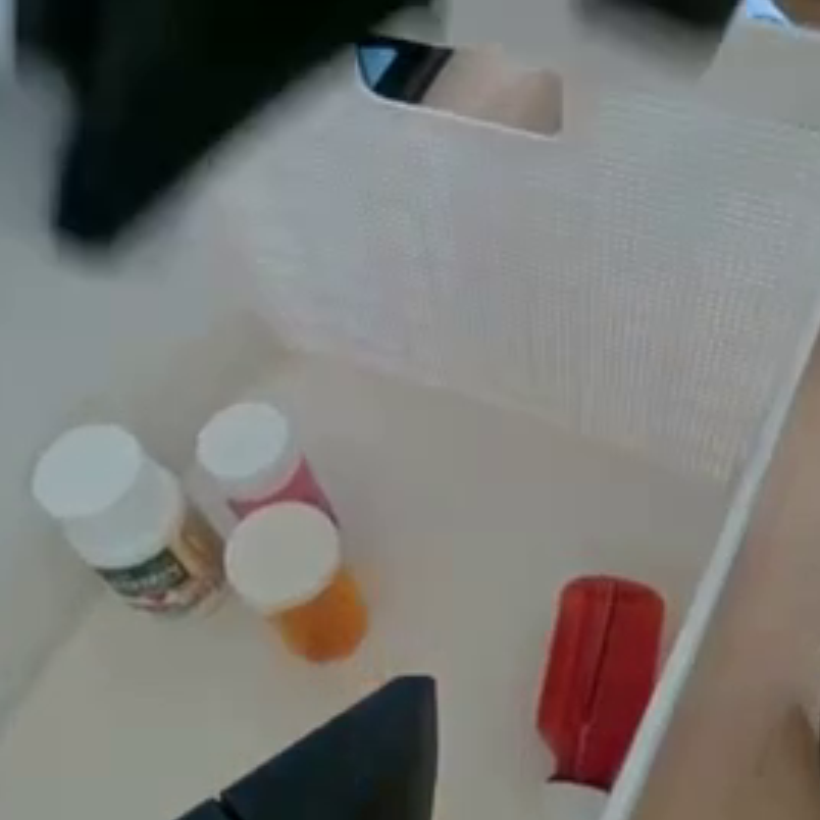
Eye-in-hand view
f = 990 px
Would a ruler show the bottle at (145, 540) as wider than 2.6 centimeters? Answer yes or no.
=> yes
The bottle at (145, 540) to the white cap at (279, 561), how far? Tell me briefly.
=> ~5.6 centimeters
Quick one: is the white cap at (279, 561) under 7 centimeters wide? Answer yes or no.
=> yes
